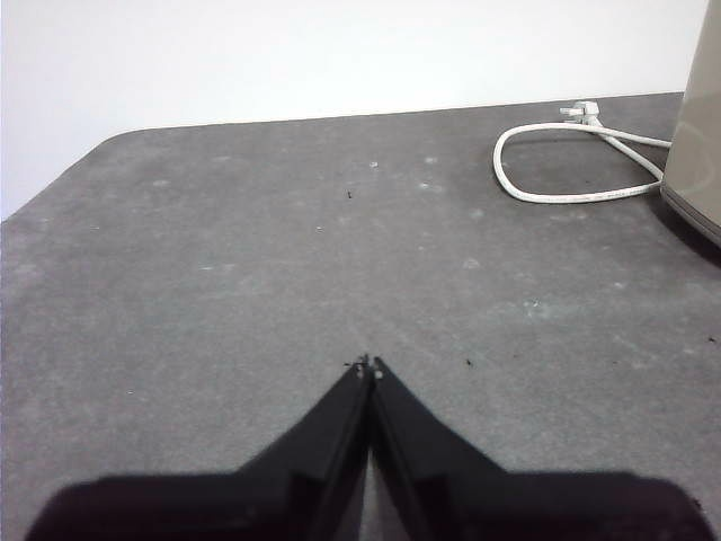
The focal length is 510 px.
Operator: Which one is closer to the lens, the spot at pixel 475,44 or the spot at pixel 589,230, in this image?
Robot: spot at pixel 589,230
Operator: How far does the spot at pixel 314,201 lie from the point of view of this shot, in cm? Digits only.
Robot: 50.9
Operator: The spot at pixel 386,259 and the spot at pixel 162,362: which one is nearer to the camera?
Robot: spot at pixel 162,362
